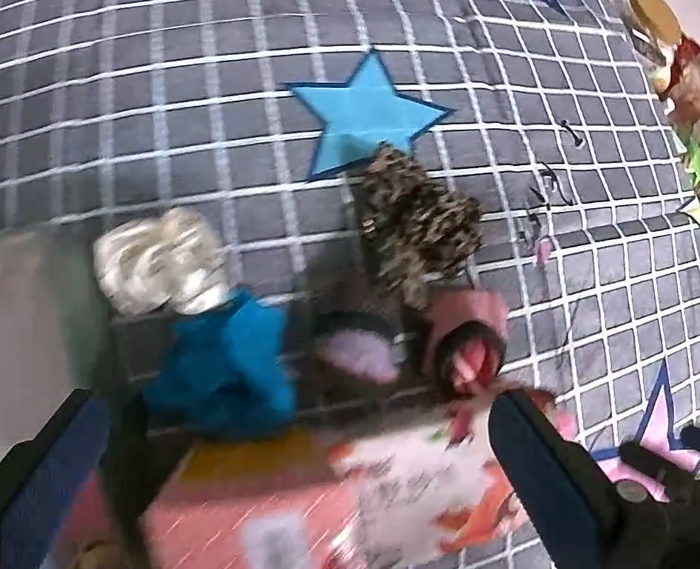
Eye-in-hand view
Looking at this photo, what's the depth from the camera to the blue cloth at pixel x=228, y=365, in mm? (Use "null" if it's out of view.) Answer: 242 mm
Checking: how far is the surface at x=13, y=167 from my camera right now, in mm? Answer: 271 mm
